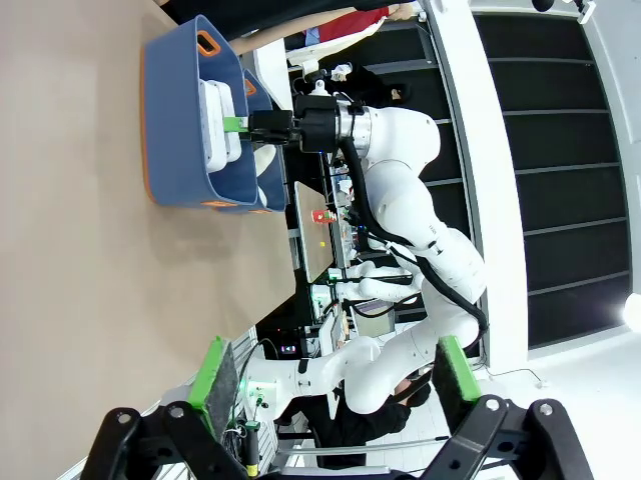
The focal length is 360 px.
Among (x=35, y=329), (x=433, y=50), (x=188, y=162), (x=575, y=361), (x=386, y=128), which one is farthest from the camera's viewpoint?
(x=433, y=50)

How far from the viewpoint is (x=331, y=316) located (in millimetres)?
2475

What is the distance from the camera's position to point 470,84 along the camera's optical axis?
4.060 meters

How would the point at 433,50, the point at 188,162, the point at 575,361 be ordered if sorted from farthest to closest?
the point at 433,50, the point at 575,361, the point at 188,162

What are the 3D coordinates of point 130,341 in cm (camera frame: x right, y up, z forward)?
(-21.2, -10.8, 36.0)

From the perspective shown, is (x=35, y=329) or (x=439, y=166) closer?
(x=35, y=329)

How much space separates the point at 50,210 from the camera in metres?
0.267

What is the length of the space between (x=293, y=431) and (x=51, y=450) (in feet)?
9.132

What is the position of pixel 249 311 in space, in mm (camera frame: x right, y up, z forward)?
(-147, -138, 743)

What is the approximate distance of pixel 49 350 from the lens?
242mm

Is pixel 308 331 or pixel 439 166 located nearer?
pixel 308 331

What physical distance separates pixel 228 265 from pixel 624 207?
5.405m

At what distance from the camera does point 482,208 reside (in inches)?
161.10

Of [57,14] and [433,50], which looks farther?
[433,50]

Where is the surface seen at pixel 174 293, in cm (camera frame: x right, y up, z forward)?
(-20.0, -6.6, 47.1)

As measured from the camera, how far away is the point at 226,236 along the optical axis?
0.681m

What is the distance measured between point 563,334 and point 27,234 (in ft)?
17.129

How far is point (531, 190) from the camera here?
3.989 m

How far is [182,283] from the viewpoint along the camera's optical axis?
19.54 inches

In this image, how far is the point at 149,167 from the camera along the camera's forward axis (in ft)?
1.403

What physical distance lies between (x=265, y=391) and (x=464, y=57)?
469.0 cm

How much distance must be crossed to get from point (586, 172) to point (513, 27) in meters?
2.257

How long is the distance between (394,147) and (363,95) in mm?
2647
